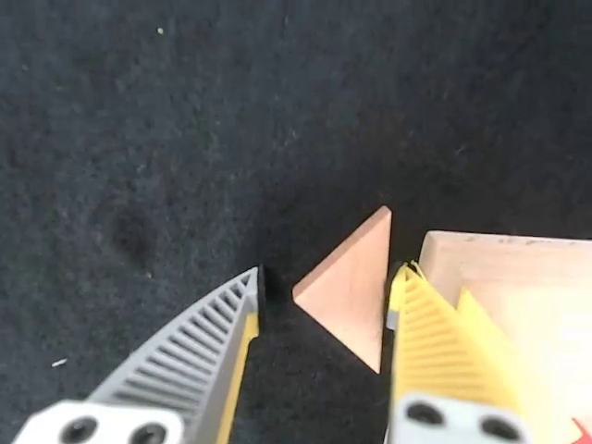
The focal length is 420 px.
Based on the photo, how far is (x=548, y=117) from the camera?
0.322ft

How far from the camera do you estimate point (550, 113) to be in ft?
0.321

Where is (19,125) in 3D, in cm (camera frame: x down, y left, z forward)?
(-2.1, 6.2, 9.8)

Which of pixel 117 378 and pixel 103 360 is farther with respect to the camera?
pixel 103 360

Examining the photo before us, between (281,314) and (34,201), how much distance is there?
6.9 cm

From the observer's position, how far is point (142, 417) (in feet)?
0.235

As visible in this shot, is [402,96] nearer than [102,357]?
Yes

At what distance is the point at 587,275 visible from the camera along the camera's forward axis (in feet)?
0.357

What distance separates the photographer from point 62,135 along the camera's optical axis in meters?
0.099

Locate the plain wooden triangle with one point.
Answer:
(351, 288)

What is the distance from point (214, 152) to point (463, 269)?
0.230 ft

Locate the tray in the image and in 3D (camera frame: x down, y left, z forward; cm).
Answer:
[481,254], at (1.0, -5.0, 10.9)

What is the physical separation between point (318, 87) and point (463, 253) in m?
0.056

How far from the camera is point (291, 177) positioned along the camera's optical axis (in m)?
0.102

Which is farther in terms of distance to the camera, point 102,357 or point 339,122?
point 102,357

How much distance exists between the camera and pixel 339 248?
0.109 m

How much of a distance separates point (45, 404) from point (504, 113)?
0.484 ft

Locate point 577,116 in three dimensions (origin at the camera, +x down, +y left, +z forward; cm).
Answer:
(-2.3, -6.8, 9.8)

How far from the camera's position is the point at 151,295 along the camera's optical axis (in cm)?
11.2
